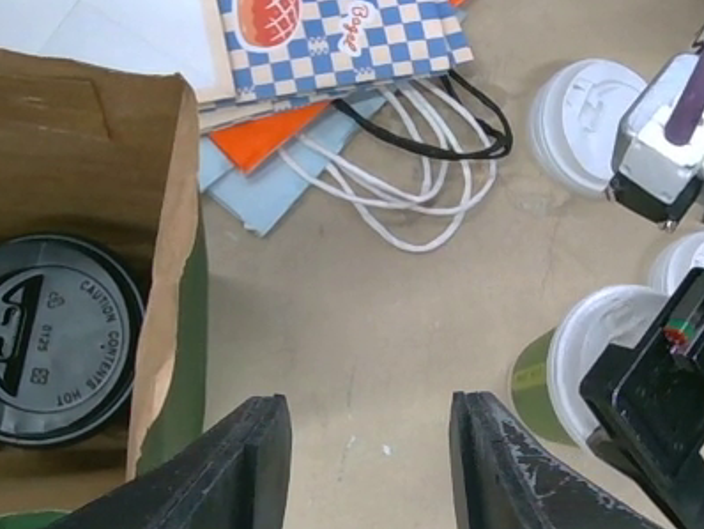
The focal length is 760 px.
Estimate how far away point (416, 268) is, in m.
0.47
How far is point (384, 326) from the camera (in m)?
0.46
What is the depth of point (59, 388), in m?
0.29
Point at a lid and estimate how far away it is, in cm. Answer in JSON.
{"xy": [39, 308], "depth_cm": 29.9}
